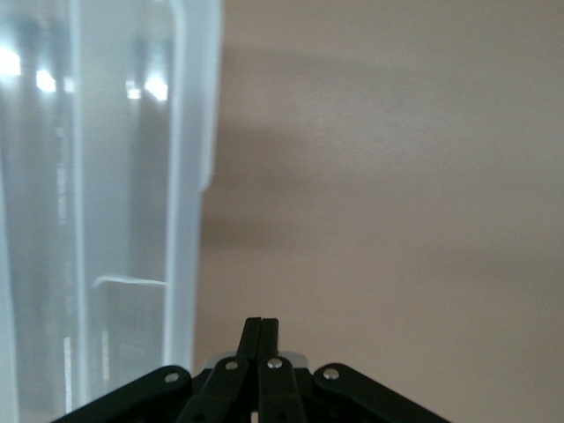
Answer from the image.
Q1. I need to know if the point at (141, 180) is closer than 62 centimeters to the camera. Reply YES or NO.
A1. YES

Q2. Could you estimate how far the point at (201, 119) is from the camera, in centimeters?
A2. Roughly 31.6 centimeters.

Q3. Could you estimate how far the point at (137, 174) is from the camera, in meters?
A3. It's roughly 0.330 meters from the lens.

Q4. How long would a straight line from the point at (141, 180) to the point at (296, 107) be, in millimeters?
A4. It's about 165 millimeters.

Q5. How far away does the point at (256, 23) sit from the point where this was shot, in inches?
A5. I'd estimate 11.8 inches.

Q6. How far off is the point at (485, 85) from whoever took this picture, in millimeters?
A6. About 306 millimeters.

